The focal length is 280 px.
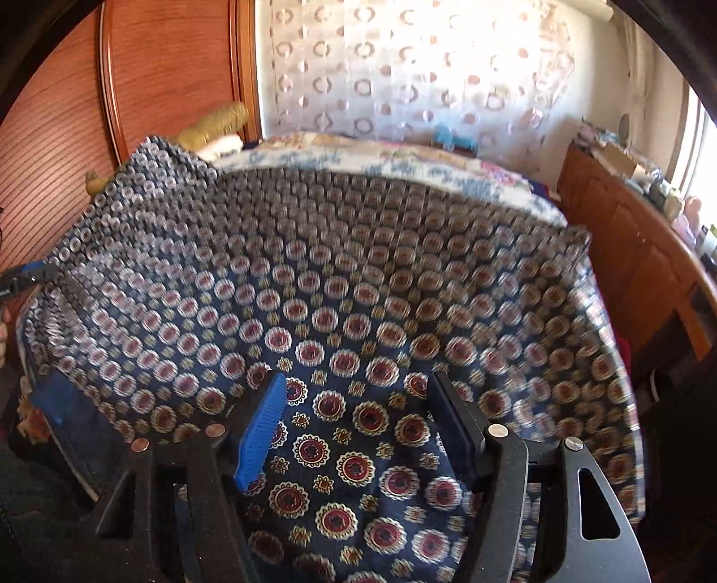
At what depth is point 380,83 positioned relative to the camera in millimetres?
1530

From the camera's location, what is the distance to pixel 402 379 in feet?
0.418

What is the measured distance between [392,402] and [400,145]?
1.506m

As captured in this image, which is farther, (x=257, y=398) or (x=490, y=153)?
(x=490, y=153)

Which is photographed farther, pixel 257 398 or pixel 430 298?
pixel 430 298

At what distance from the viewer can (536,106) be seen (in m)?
1.283

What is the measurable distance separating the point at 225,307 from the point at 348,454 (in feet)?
0.369

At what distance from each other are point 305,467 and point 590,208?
6.284 ft

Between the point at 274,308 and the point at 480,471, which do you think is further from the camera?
the point at 274,308

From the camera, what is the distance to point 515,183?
112.2cm

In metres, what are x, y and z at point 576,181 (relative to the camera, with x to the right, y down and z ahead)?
(1.488, -0.840, 1.342)

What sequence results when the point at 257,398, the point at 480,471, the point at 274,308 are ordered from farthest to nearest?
the point at 274,308 > the point at 257,398 > the point at 480,471

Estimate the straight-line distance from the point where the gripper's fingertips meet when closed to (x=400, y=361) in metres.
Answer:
0.021

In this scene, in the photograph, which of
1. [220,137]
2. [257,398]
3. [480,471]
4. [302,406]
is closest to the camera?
[480,471]

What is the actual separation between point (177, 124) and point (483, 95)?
1863 mm

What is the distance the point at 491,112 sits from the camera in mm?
1467

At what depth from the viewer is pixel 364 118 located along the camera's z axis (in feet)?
5.790

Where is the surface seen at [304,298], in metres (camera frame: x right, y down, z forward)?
(-0.032, -0.003, 0.160)

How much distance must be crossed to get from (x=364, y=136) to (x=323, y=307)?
84.69 inches

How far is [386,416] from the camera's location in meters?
0.116

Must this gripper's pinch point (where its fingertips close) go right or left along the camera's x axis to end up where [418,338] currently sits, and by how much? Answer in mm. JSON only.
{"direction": "right", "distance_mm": 29}

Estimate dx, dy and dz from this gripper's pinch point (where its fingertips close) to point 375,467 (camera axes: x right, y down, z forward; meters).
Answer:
(0.005, 0.032, -0.026)

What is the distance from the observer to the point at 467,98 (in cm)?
146.3

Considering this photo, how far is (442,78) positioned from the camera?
1.399 m

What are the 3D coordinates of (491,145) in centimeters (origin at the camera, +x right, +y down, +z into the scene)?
(96.3, -115.4, 164.0)

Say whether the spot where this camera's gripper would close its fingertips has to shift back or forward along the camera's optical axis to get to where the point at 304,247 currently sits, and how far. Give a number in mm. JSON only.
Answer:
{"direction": "forward", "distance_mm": 57}

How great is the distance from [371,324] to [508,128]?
2.134 m
